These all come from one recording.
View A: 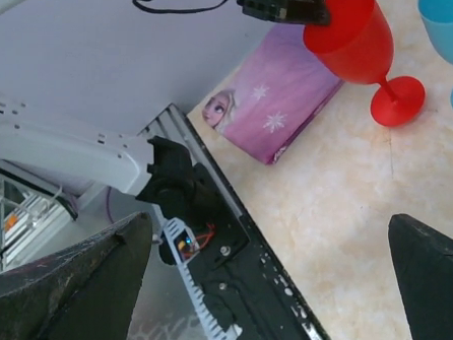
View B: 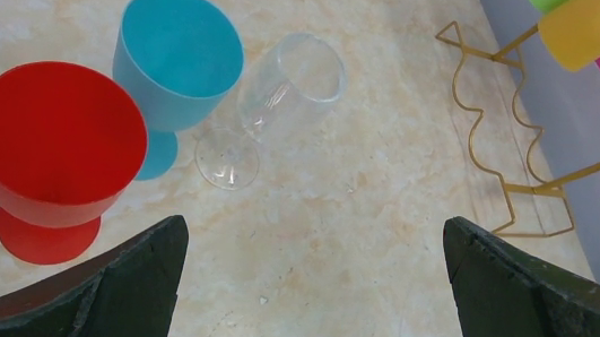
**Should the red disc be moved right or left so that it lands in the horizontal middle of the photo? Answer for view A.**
left

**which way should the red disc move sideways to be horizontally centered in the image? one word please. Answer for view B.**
right

